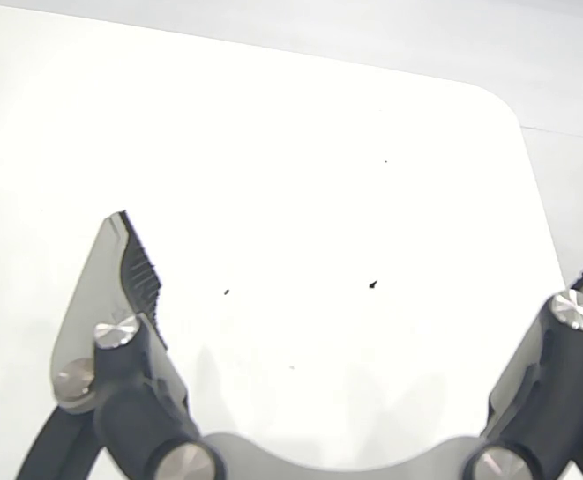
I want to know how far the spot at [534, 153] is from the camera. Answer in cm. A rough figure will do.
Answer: 124
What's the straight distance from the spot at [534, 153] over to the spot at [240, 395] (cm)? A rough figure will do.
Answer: 132
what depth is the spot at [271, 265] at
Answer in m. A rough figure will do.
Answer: 0.28
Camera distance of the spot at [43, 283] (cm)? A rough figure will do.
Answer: 27
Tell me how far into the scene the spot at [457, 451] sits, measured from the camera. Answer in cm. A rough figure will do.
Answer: 6
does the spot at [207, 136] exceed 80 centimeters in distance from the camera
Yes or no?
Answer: no
